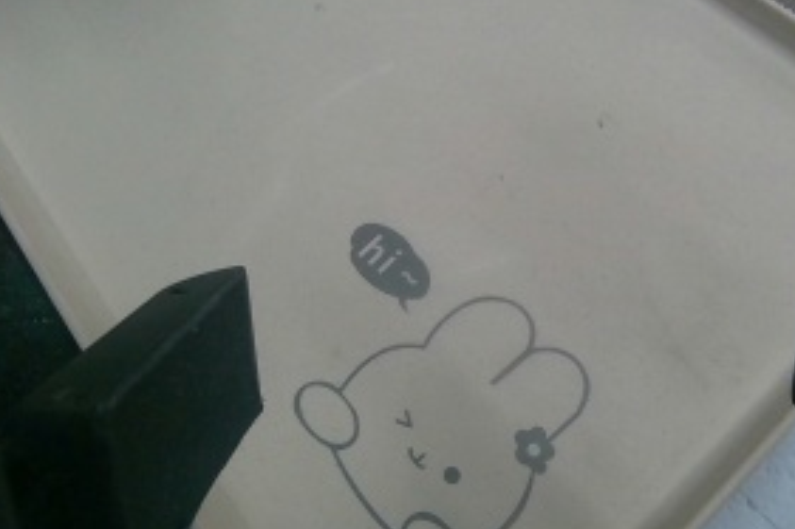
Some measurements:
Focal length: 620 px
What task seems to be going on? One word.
Unclear
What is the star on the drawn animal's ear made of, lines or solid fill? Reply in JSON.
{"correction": "It is a flower, not a star", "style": "solid fill with a light center"}
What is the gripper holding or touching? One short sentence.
It doesn't appear to be holding anything.
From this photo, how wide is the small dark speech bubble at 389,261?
1.7 cm
